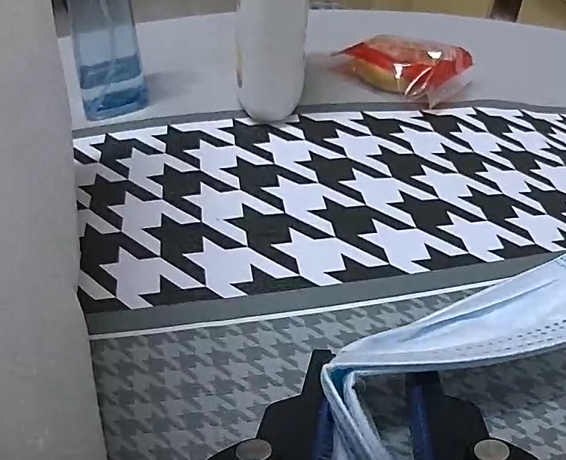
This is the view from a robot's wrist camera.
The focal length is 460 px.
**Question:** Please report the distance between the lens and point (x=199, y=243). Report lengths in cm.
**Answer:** About 18.8 cm

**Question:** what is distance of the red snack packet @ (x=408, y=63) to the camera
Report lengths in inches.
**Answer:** About 10.1 in

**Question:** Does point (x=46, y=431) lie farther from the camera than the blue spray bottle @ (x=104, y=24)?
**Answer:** No

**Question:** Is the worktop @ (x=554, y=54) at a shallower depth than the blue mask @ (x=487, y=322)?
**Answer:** No

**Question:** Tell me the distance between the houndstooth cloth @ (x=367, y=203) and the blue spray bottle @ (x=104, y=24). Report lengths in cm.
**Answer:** About 17.1 cm

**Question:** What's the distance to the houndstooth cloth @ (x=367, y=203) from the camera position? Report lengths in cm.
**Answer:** About 20.4 cm

